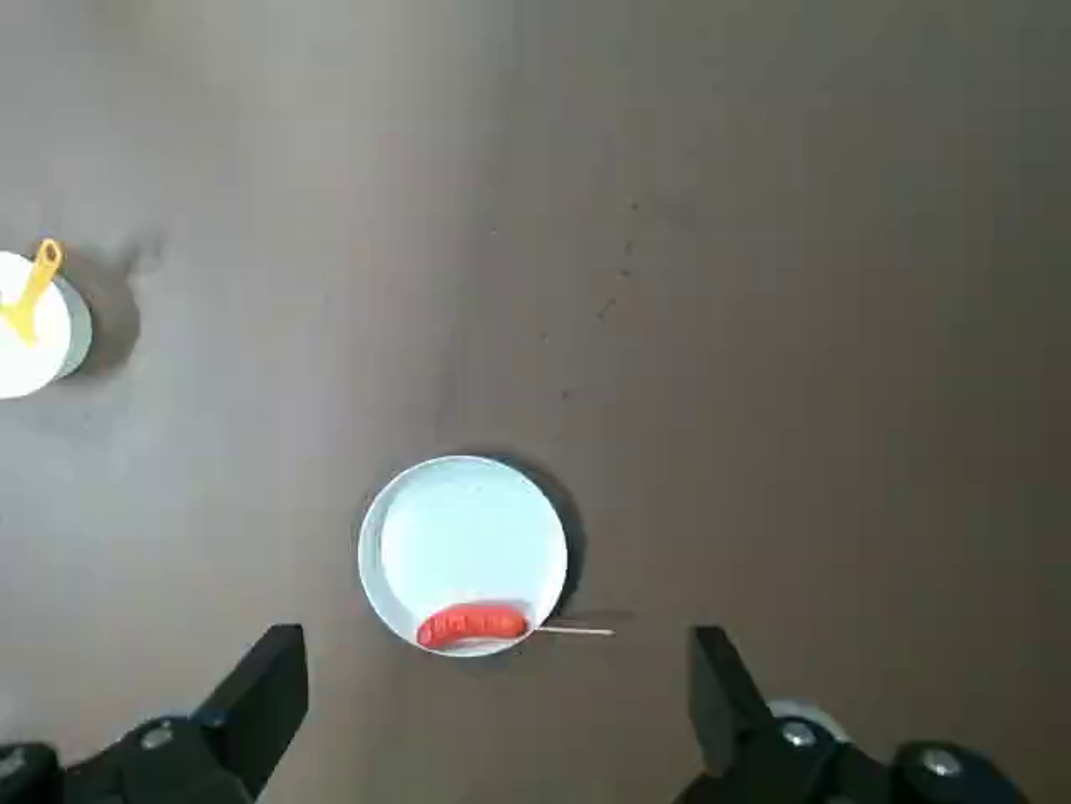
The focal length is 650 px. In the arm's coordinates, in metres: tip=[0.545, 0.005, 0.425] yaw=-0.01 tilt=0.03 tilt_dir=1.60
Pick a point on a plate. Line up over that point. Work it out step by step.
Plate: pixel (464, 533)
Where the gripper would land: (530, 423)
Gap right in the image: about -0.060 m
Gap up in the image: about -0.099 m
Image right, in the arm's axes = (cos(yaw), sin(yaw)) = (cos(-0.01), sin(-0.01)) = (1.000, -0.010)
Image up, in the arm's axes = (-sin(yaw), cos(yaw)) = (0.010, 1.000)
Move = gap right * image right + gap up * image up = -0.060 * (1.000, -0.010) + (-0.099) * (0.010, 1.000) = (-0.061, -0.098) m
Goal = tip + move = (0.545, 0.005) + (-0.061, -0.098) = (0.484, -0.093) m
Distance to move = sqrt((-0.061)^2 + (-0.098)^2) = 0.115 m
Lined up already (within 0.02 m)? 0.115 >= 0.02, so no
